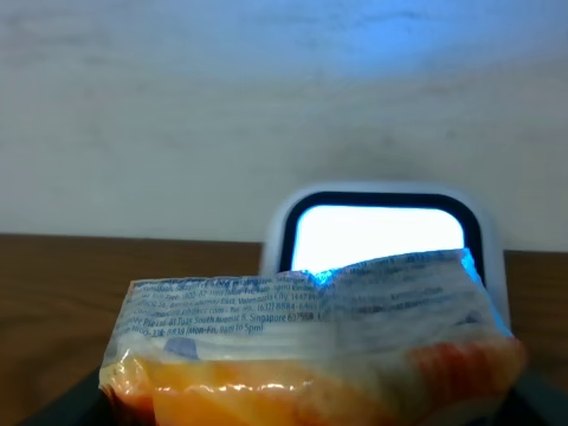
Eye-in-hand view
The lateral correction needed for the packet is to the right.
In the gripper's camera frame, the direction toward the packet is up.
